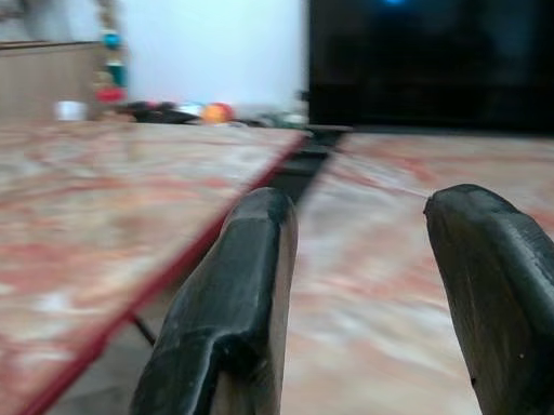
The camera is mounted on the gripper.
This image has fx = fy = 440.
[request] depth of the point at [413, 201]
Answer in m.
[reply] 0.593 m.
[request] From where the camera is, is the point at [385, 318] the more distant one compared to the point at [35, 137]?
[reply] Nope.
[request] Roughly how much farther back than the point at [406, 397] is the point at [381, 158] in m?
[reply] 0.508 m.
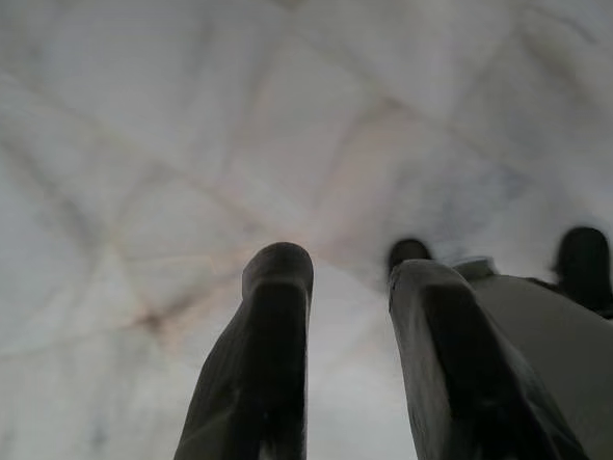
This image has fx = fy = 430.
[request] depth of the point at [344, 171]
Answer in m.
[reply] 0.621 m.
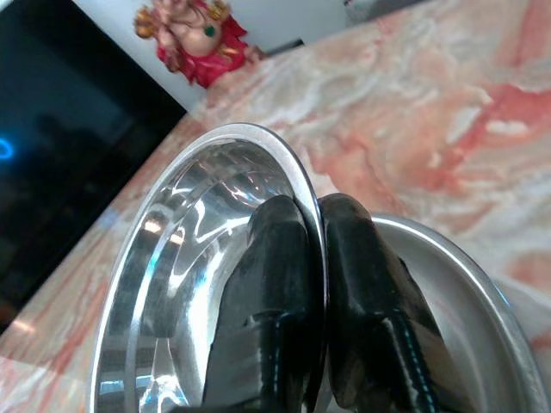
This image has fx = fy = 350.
[request] depth of the point at [318, 380]
Answer in m.
[reply] 0.069 m.
